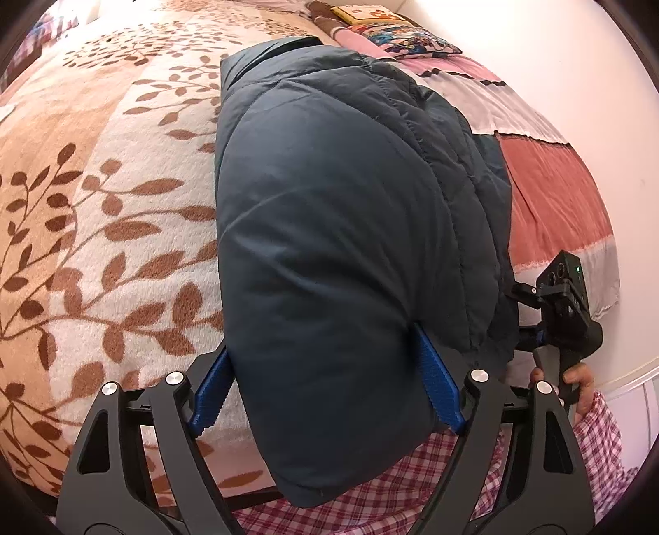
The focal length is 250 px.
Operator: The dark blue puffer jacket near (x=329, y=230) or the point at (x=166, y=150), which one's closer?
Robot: The dark blue puffer jacket near (x=329, y=230).
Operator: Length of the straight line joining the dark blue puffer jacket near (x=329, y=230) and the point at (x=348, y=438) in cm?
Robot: About 8.7 centimetres.
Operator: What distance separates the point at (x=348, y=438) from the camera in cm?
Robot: About 8.7 centimetres.
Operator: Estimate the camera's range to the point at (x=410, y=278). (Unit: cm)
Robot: About 10.9 centimetres.
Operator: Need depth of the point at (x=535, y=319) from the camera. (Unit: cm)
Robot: About 32.5 centimetres.
